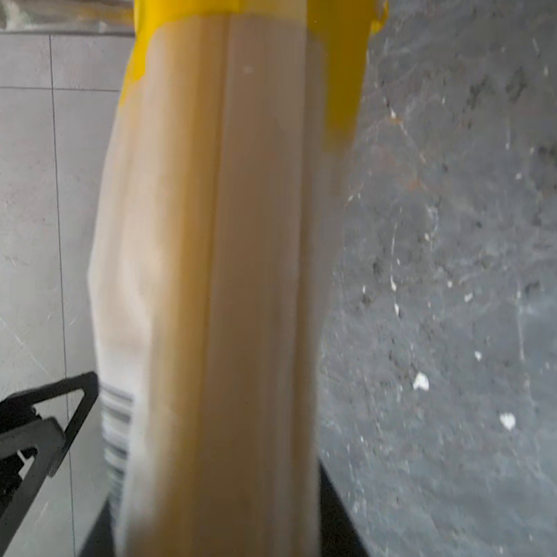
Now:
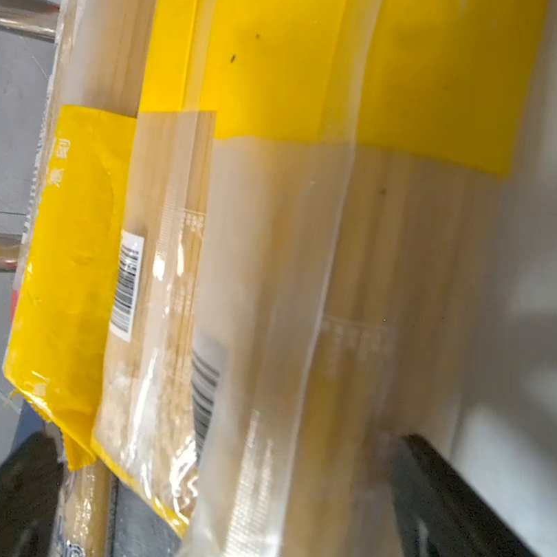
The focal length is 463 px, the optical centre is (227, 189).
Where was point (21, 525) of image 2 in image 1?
on the gripper
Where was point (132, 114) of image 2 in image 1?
out of view
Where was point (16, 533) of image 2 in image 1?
on the gripper
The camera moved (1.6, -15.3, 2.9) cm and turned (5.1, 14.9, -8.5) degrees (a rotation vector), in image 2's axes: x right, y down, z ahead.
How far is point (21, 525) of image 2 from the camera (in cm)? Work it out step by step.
In image 1: it moves with the camera, so can't triangulate
Depth ≈ 7.4 cm
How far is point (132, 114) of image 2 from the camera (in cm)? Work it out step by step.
In image 1: out of view, so can't triangulate
Depth ≈ 21.7 cm
